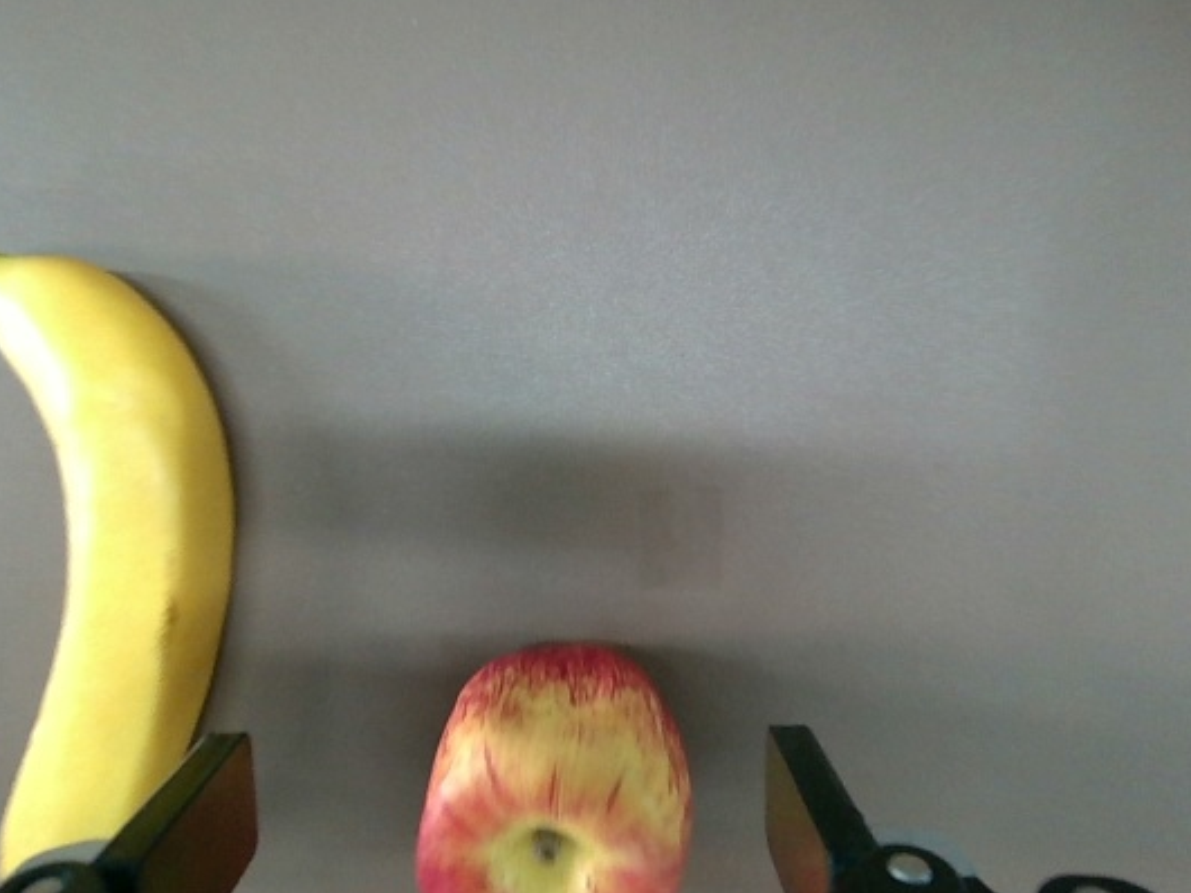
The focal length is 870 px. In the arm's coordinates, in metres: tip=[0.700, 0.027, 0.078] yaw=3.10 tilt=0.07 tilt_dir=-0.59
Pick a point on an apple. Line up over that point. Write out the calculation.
Apple: at (552, 806)
Spot straight below the gripper: (543, 653)
Offset right in the picture ≈ 0.004 m
Offset up in the picture ≈ -0.027 m
Picture right, in the arm's axes = (cos(yaw), sin(yaw)) = (cos(3.10), sin(3.10)) = (-0.999, 0.042)
Picture up, in the arm's axes = (-sin(yaw), cos(yaw)) = (-0.042, -0.999)
Move = offset right × picture right + offset up × picture up = 0.004 × (-0.999, 0.042) + (-0.027) × (-0.042, -0.999) = (-0.003, 0.027) m
Target = tip + move = (0.700, 0.027) + (-0.003, 0.027) = (0.697, 0.054) m
Distance to move = √((-0.003)² + 0.027²) = 0.027 m
Lined up before the move (within 0.02 m)? 0.027 ≥ 0.02, so no
